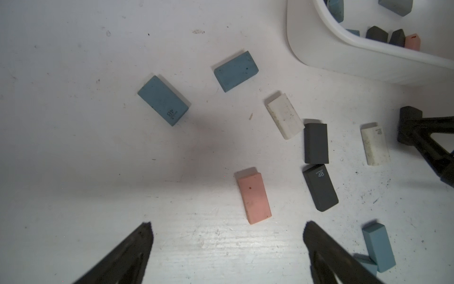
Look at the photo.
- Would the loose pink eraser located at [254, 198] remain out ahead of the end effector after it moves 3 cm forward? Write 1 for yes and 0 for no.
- 1
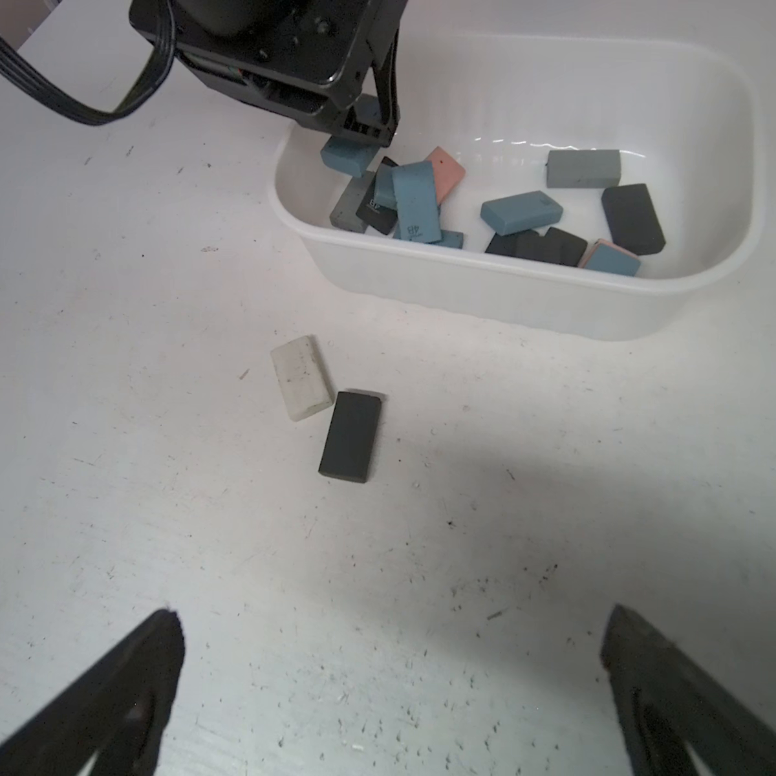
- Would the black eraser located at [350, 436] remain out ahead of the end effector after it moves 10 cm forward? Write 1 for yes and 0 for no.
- 1
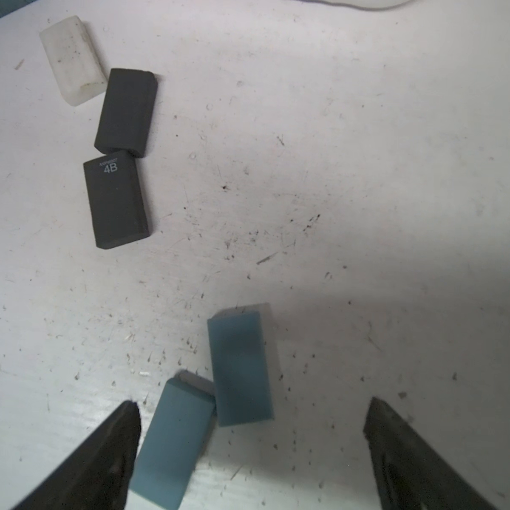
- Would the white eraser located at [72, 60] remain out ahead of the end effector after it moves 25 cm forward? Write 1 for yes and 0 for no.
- 0
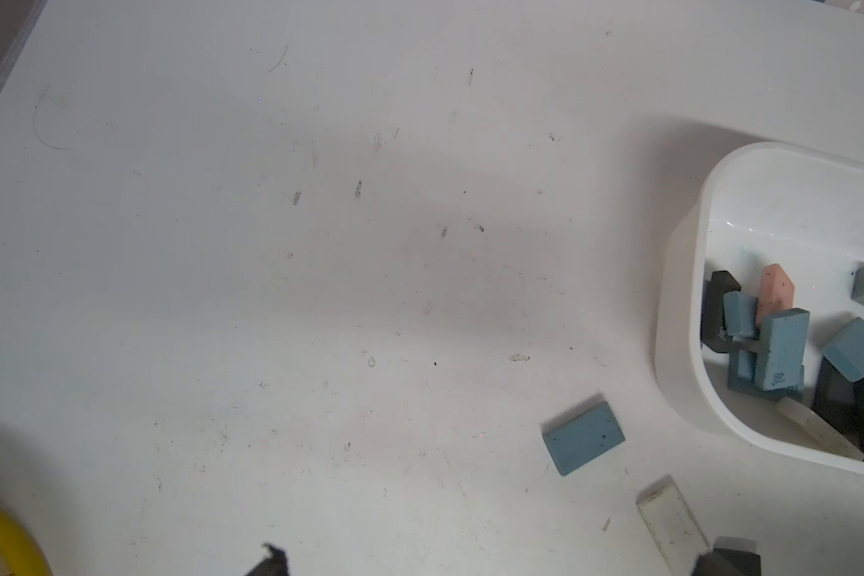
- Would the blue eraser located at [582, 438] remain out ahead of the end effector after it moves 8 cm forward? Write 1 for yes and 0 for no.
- 1
